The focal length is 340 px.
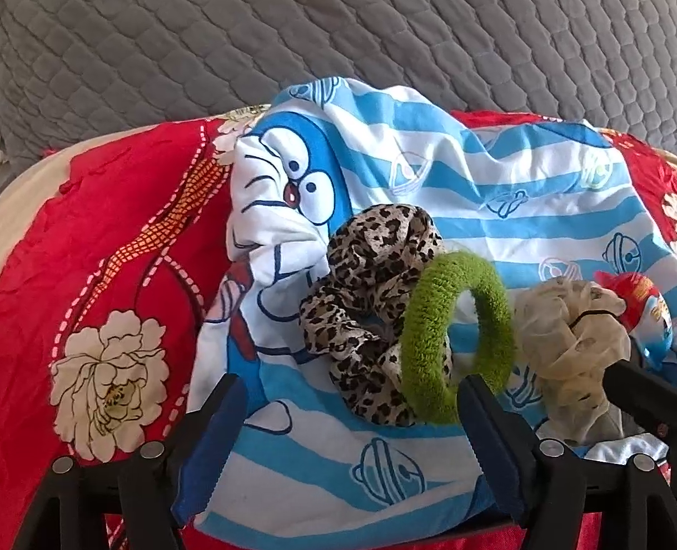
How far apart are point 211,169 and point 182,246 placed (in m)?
0.096

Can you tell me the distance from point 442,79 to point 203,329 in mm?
449

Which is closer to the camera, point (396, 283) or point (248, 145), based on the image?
point (396, 283)

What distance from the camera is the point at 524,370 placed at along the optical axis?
0.534ft

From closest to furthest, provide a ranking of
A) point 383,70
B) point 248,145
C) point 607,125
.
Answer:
point 248,145
point 383,70
point 607,125

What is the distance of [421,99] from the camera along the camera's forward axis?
20.9 cm

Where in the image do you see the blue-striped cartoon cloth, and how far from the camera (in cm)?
(472, 196), 22.8 cm

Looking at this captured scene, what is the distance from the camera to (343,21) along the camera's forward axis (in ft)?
1.148

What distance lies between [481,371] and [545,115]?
494 mm

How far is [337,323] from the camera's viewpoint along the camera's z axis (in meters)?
0.156

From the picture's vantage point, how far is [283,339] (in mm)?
175

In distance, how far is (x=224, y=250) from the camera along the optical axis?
215mm

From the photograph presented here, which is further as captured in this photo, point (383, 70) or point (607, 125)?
point (607, 125)

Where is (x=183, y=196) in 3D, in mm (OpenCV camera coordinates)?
(-126, -64, 254)

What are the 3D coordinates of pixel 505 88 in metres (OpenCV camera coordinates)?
(0.243, -0.281, 0.412)

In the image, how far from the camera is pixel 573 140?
191 millimetres

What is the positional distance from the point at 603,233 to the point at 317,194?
225 mm

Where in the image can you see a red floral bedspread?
(83, 252)

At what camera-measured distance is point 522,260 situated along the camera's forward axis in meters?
0.214
